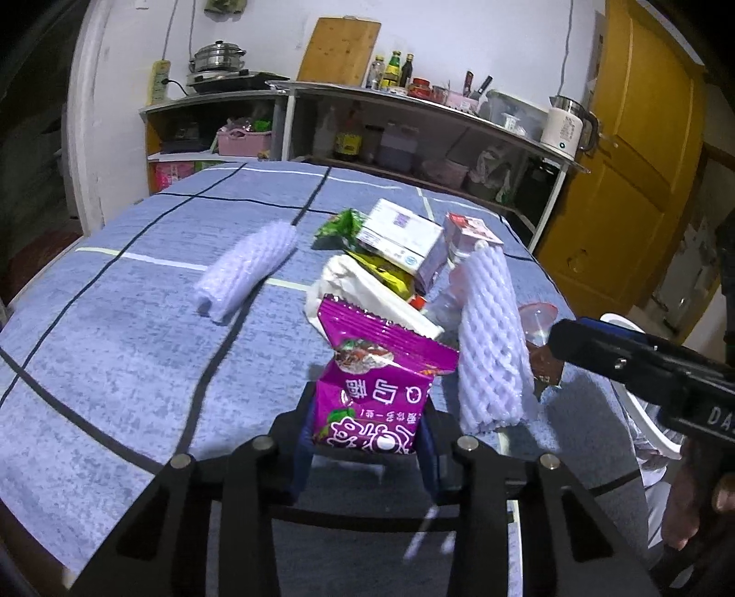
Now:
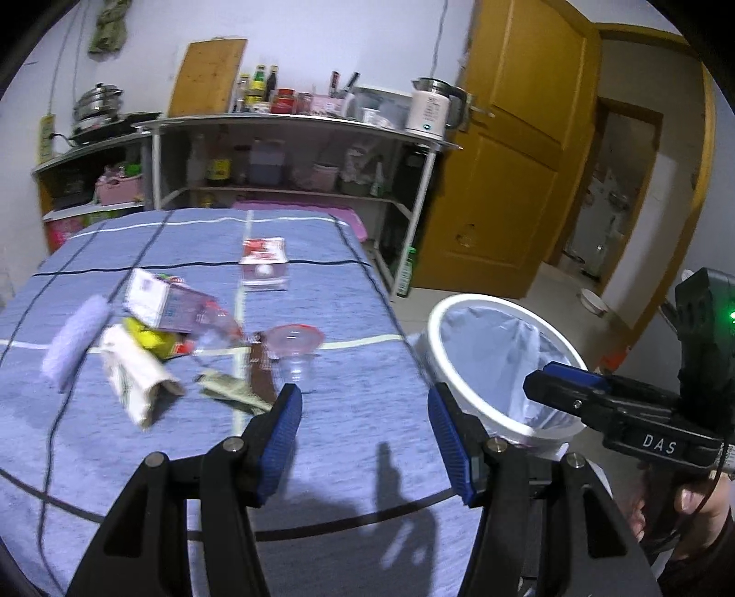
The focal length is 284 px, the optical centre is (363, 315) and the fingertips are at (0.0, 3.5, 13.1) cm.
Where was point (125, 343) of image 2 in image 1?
[369, 279]
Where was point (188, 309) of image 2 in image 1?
[437, 261]
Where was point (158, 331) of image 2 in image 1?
[409, 275]
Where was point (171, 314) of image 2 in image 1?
[430, 260]
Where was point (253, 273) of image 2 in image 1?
[473, 246]
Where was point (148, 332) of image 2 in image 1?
[391, 274]
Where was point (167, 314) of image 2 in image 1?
[428, 259]
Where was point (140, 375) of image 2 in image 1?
[413, 320]
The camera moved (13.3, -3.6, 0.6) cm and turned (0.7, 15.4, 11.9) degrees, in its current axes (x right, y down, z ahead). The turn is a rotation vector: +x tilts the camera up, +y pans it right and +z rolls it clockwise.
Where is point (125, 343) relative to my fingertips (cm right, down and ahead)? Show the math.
Match in image 1: (369, 279)
Lens distortion: too large to triangulate
Depth by eye ≈ 15.4 cm
Right of the camera ≈ -17.6 cm
Down from the camera ≈ 2.0 cm
Offset = (right, down, depth) - fingertips = (-17.6, 2.0, 15.4) - (0.0, 3.5, 13.1) = (-17.6, -1.5, 2.3) cm
Between the fingers? no
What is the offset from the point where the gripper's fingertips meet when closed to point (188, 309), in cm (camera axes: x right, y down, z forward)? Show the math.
Match in image 1: (437, 261)
Lens distortion: too large to triangulate
Depth by eye ≈ 19.8 cm
Right of the camera ≈ -14.2 cm
Down from the camera ≈ -0.5 cm
Offset = (right, down, depth) - fingertips = (-14.2, -0.5, 19.8) - (0.0, 3.5, 13.1) = (-14.2, -4.0, 6.7) cm
Between the fingers? no
